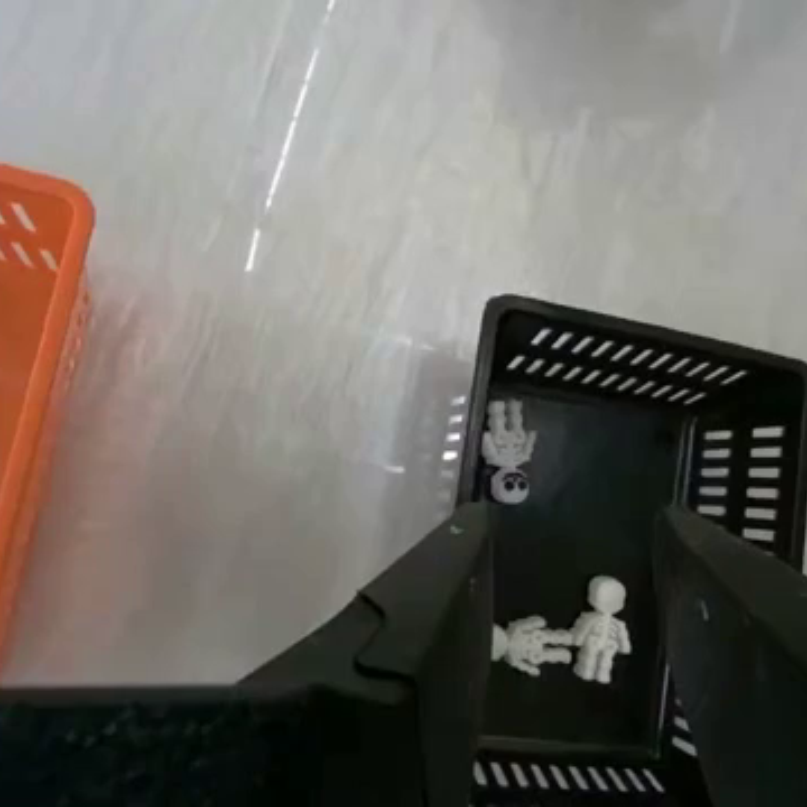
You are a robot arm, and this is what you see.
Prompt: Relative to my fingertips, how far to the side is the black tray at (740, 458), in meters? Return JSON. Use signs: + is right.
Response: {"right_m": 0.070}

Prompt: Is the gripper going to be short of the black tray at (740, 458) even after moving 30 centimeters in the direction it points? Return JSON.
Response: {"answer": false}

